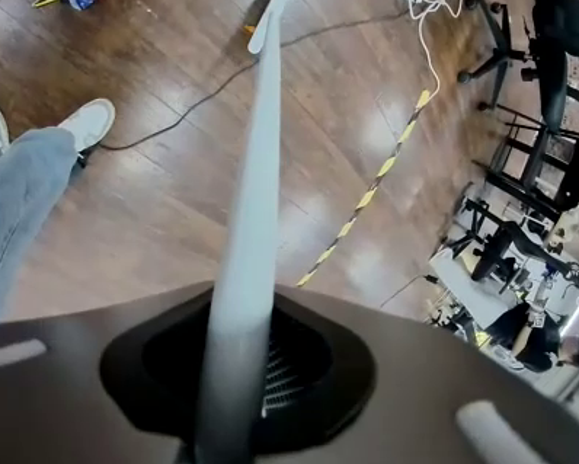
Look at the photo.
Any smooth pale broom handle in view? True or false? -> true
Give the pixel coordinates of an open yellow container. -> no open yellow container in view
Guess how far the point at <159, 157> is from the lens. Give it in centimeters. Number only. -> 54.4
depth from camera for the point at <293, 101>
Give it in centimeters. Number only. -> 59.9
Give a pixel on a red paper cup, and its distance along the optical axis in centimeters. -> no red paper cup visible
